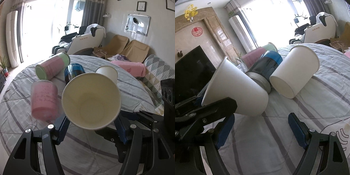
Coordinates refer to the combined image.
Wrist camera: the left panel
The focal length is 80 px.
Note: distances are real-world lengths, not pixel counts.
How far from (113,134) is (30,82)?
281 millimetres

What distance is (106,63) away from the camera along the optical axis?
0.41 m

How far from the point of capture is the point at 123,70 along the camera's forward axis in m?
0.38

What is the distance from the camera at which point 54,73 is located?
251 mm

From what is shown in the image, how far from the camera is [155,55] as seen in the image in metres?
0.88

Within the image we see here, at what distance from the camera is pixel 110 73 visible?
8.53 inches

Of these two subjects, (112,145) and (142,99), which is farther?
(142,99)

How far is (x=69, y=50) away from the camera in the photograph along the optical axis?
4.844ft

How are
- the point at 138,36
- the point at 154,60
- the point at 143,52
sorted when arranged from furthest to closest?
the point at 138,36 → the point at 143,52 → the point at 154,60

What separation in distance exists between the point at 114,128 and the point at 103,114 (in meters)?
0.08

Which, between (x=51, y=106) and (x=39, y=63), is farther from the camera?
(x=39, y=63)

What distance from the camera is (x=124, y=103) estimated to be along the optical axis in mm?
211

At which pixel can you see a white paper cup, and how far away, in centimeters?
(91,101), 11.4 centimeters

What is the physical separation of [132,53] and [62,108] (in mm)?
1525

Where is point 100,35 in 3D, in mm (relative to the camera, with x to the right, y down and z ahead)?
(312, -1250, 1703)

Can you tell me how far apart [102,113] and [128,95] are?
0.579 feet

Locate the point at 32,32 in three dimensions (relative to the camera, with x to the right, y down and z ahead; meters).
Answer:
(-1.879, -1.836, 1.872)

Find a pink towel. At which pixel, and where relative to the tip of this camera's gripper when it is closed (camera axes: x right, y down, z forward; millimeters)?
(131, 67), offset (508, -277, 738)

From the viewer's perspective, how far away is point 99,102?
0.11m
